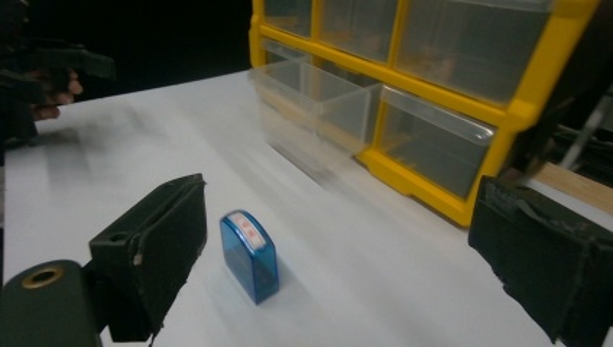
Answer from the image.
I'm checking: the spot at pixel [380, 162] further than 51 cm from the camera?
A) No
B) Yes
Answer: A
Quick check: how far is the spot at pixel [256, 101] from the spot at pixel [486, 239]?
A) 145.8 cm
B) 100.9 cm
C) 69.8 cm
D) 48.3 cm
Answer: D
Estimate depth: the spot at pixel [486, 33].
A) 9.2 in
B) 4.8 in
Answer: A
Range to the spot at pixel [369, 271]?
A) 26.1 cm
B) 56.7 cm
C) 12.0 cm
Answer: A
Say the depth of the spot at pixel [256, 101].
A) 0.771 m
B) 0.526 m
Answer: B
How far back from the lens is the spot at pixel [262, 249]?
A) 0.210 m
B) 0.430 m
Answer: A
